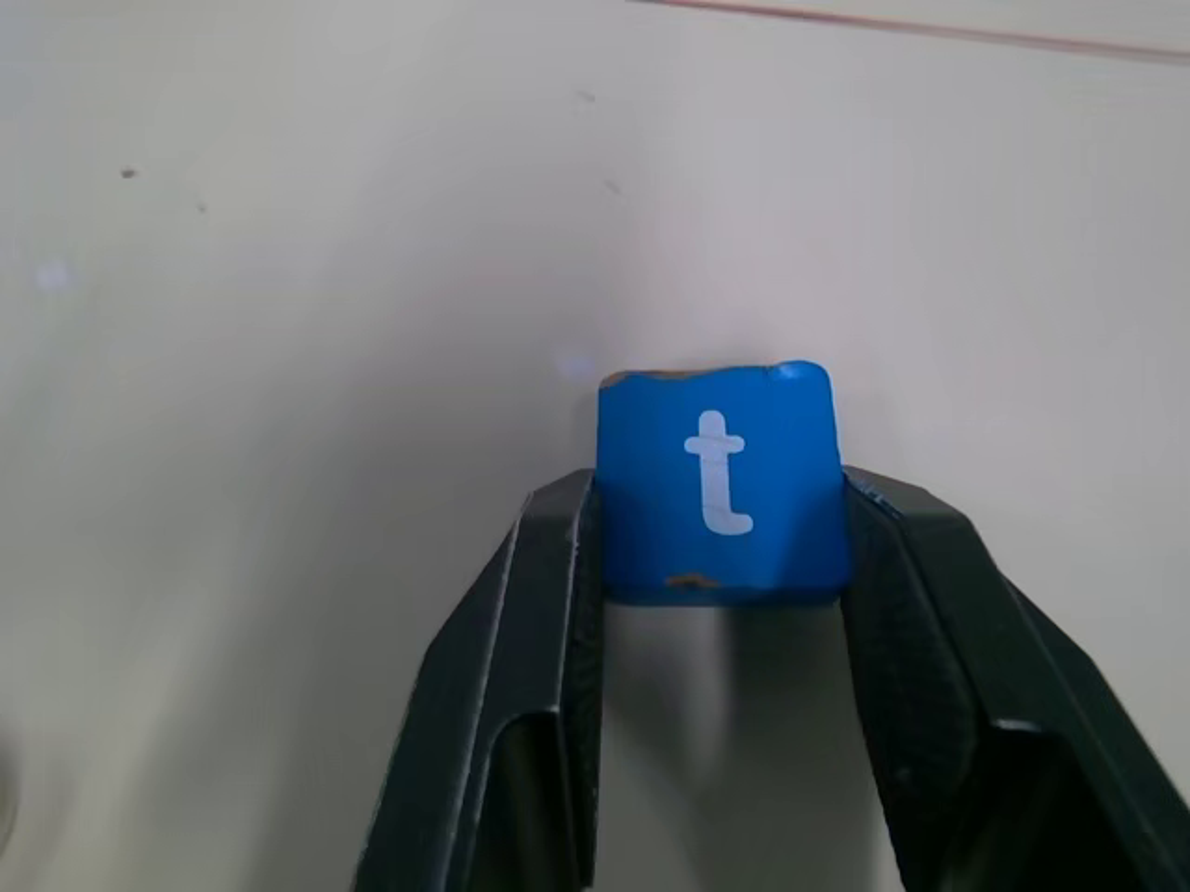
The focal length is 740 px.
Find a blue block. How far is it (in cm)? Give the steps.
Pixel: (716, 469)
Edge pixels: (713, 372), (728, 602)
Apparent span = sqrt((728 - 713)^2 + (602 - 372)^2) = 230 px
Physical span: about 3.2 cm
Depth = focal length * physical span / apparent span = 740 * 3.2 / 230 = 10.3 cm
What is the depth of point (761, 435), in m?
0.097
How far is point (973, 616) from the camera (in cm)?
6.4
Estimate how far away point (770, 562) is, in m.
0.090
